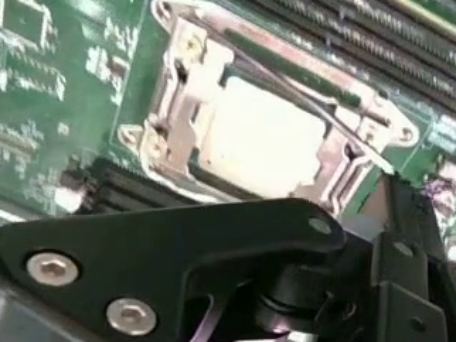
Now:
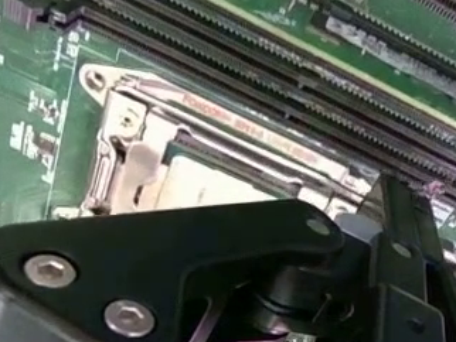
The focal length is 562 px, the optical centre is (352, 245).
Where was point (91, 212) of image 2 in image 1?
[151, 131]
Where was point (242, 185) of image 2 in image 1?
[286, 105]
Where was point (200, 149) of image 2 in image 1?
[251, 72]
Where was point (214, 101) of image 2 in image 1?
[266, 28]
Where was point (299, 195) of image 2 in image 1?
[335, 113]
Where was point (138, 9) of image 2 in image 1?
out of view
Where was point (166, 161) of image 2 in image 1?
[222, 83]
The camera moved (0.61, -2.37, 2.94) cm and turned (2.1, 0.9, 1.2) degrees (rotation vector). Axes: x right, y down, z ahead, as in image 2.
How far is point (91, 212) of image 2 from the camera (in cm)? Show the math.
Same point in image 1: (151, 131)
Lens distortion: small
Without the rotation = (151, 131) rotated by (-2.1, -0.9, -1.2) degrees = (140, 156)
Parallax in y = 156 - 212 = -56 px
Pixels from centre = 156 - 245 = -89 px
Depth = (focal length × move down - pixels from centre × move ahead) / parallax = (562 × (-2.37) - (-89) × 2.94) / (-56) = (-1331.94 - (-261.66)) / (-56) = -1070.28 / (-56) = 19.1 cm
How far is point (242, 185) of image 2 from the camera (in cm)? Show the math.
Same point in image 1: (286, 105)
Lens distortion: small
Without the rotation = (286, 105) rotated by (-2.1, -0.9, -1.2) degrees = (275, 128)
Parallax in y = 128 - 185 = -57 px
Pixels from centre = 128 - 245 = -117 px
Depth = (focal length × move down - pixels from centre × move ahead) / parallax = (562 × (-2.37) - (-117) × 2.94) / (-57) = (-1331.94 - (-343.98)) / (-57) = -987.96 / (-57) = 17.3 cm
